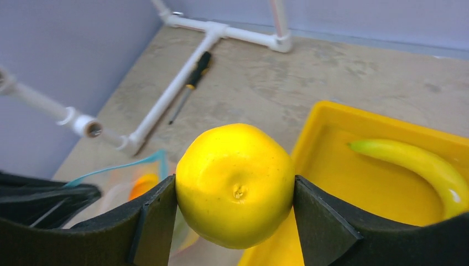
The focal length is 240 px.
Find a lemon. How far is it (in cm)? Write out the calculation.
Position in the image: (235, 169)
Opposite edges: (197, 233), (271, 139)
Span in the image = √((271 - 197)² + (233 - 139)²) = 120 px
Real span ≈ 6.1 cm
Depth = focal length × real span / span in the image = 240 × 6.1 / 120 = 12.2 cm
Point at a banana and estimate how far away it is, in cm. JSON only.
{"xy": [406, 155], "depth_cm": 31.9}
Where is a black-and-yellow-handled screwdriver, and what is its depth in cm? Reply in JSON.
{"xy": [202, 66], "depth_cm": 56.8}
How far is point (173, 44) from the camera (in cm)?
67.0
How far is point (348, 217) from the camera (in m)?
0.07
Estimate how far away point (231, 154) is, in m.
0.12
